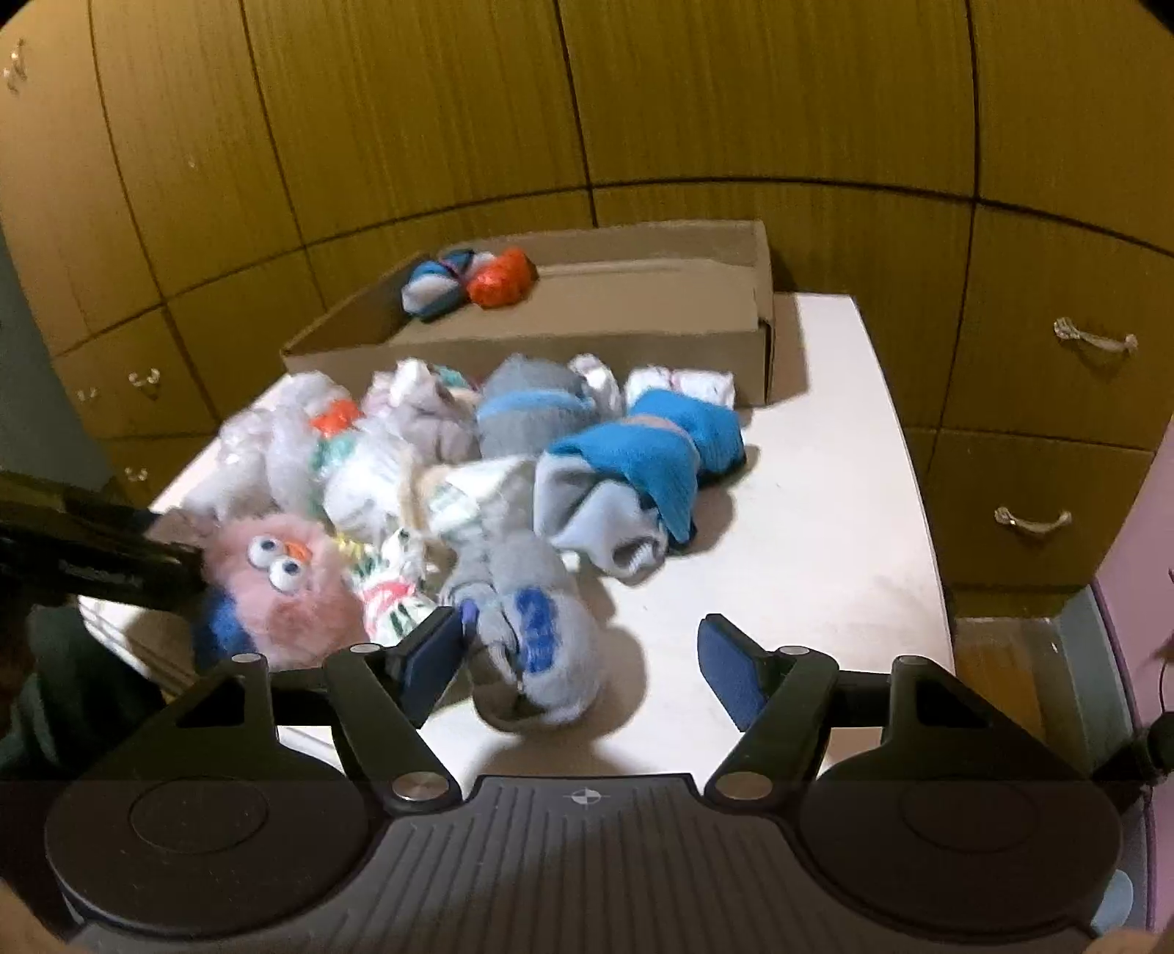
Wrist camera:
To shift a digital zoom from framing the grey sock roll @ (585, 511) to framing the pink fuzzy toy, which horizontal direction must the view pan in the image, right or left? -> Left.
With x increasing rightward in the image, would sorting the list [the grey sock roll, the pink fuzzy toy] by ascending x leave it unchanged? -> No.
